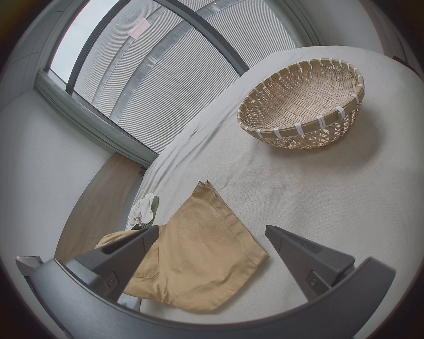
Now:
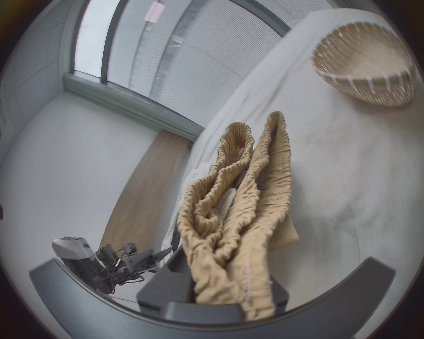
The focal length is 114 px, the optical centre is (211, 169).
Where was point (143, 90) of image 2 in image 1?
[104, 108]
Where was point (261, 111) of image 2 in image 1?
[200, 149]
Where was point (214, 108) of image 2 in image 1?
[169, 137]
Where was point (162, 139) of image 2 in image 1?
[114, 163]
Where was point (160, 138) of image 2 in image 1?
[112, 161]
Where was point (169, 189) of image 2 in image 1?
[117, 216]
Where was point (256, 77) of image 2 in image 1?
[206, 113]
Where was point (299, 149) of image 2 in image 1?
[219, 189]
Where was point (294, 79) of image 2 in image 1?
[231, 120]
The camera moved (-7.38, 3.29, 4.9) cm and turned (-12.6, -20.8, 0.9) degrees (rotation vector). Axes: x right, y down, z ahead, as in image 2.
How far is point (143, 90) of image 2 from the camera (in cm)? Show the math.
Same point in image 1: (104, 108)
Lens distortion: too large to triangulate
Estimated depth: about 109.6 cm
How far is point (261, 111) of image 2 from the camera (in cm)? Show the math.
Same point in image 1: (200, 149)
Lens distortion: too large to triangulate
Estimated depth: about 38.6 cm
